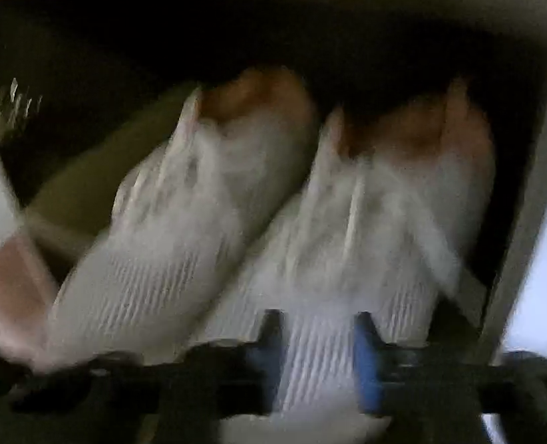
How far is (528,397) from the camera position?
6.9 centimetres

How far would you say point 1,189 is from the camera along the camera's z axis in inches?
15.15

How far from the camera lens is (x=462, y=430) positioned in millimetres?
63

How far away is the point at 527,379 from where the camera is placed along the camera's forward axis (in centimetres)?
7.5
